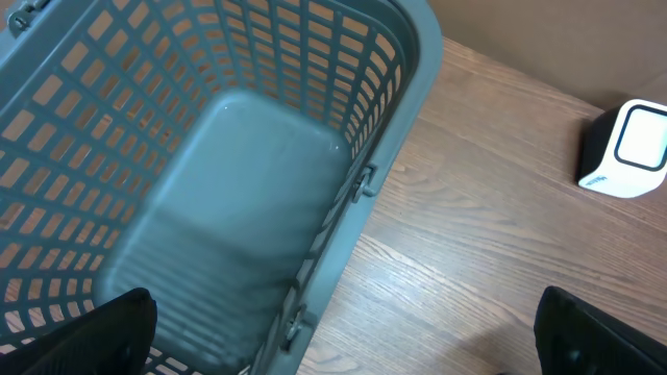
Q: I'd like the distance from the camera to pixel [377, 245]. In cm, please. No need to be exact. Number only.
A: 49
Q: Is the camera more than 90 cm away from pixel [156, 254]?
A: no
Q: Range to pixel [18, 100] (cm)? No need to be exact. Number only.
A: 25
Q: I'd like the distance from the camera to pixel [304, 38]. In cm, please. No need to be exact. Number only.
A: 34
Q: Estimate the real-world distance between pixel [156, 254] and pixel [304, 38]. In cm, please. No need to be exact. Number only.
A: 34
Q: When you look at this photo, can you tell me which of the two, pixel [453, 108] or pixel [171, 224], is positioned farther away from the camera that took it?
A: pixel [453, 108]
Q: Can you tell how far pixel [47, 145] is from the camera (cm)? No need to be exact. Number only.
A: 29
